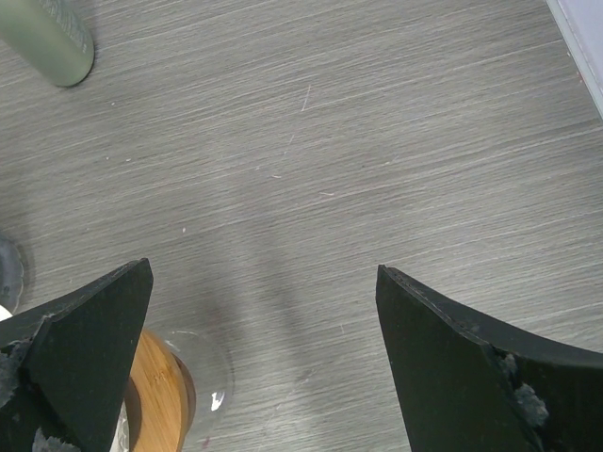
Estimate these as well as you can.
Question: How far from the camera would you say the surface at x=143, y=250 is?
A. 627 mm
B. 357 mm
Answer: B. 357 mm

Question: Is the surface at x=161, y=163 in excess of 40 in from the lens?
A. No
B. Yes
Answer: A. No

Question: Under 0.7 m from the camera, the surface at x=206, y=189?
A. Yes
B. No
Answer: A. Yes

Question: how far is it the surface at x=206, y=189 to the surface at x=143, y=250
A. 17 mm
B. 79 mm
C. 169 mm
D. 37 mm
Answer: B. 79 mm

